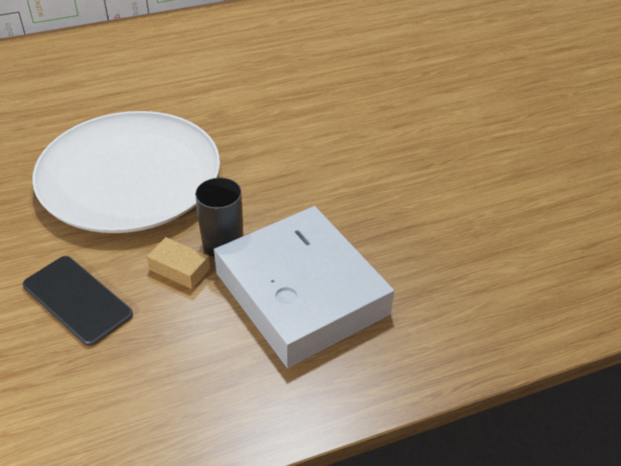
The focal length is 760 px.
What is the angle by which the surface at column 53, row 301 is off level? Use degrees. 0°
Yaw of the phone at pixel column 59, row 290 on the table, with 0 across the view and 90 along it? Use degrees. 42°
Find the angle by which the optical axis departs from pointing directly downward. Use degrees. 45°
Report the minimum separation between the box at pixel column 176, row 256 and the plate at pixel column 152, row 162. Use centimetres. 3 cm
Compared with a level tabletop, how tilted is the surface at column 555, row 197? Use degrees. 0°
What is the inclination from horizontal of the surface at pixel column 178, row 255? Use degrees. 0°
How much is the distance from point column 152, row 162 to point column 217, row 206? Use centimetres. 18 cm
